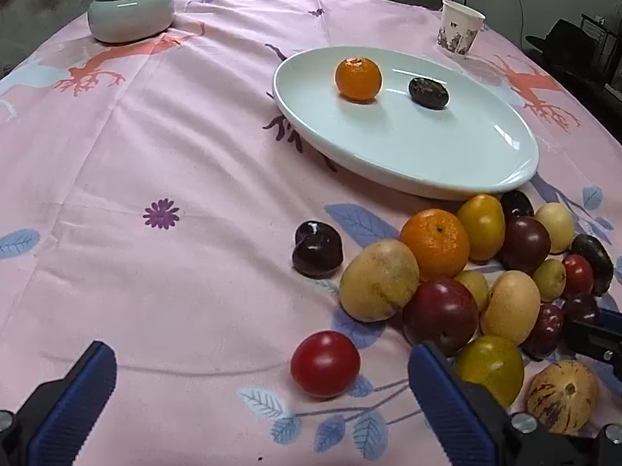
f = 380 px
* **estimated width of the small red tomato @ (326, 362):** 3.1 centimetres
